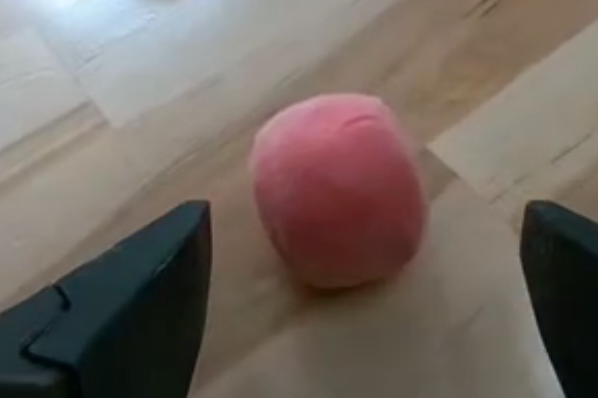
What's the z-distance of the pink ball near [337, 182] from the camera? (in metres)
The distance between the lens and the pink ball near [337, 182] is 0.103 metres.

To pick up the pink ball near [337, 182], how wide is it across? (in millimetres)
In reality, the pink ball near [337, 182] is 26 millimetres wide.

